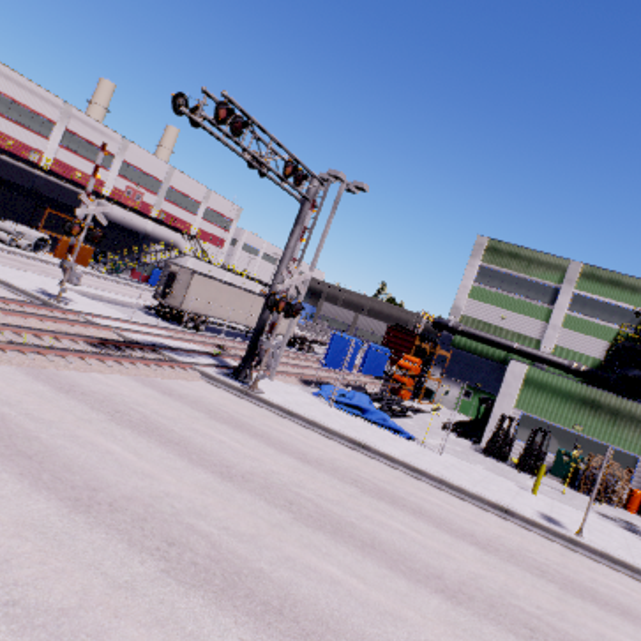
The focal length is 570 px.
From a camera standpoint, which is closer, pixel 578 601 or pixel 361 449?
pixel 578 601

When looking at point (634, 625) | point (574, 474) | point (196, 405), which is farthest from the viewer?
point (574, 474)

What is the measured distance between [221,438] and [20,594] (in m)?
8.54

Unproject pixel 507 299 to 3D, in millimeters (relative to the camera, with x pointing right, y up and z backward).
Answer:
(15933, 1831, -46560)

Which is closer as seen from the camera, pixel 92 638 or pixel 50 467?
pixel 92 638

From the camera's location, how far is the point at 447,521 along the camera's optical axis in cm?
1438

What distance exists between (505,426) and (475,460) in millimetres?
5676

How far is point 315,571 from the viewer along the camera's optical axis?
29.8 ft

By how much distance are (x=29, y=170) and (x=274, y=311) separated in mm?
47591

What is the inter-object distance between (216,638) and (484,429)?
92.6 feet

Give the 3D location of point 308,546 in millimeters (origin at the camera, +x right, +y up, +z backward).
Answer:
(-172, -3898, -9939)

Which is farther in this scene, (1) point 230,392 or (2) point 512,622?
(1) point 230,392

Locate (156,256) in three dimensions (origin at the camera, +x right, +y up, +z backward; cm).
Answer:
(-1863, 743, -6665)

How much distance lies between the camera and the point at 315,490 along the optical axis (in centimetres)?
1323

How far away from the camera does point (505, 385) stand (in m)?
30.3

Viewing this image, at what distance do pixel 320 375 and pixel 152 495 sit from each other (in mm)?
26432

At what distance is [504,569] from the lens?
12.2 m

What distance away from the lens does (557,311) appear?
1754 inches

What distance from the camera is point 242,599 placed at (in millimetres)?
7581

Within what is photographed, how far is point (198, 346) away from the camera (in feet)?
94.7

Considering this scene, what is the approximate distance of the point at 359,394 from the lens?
97.5ft

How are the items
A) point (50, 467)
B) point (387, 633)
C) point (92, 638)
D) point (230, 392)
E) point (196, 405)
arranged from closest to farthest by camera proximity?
point (92, 638) < point (387, 633) < point (50, 467) < point (196, 405) < point (230, 392)

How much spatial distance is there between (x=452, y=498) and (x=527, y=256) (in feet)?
112
